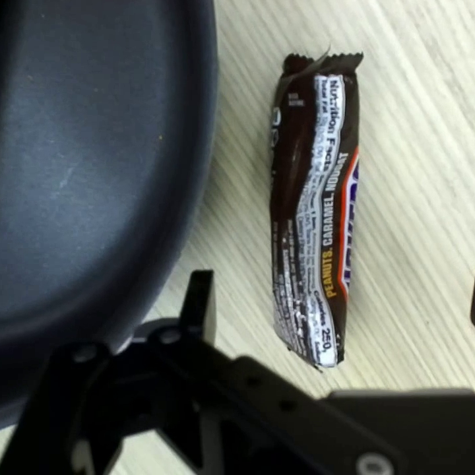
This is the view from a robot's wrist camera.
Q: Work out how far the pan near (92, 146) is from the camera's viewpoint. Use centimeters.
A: Looks like 20.6 cm.
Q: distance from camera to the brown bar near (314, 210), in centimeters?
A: It's 18.6 cm away.
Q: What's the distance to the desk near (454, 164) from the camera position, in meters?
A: Close to 0.199 m.
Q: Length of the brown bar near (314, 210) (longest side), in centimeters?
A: Best guess, 11.7 cm.
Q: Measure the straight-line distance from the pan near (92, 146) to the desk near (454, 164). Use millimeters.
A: Somewhere around 152 mm.
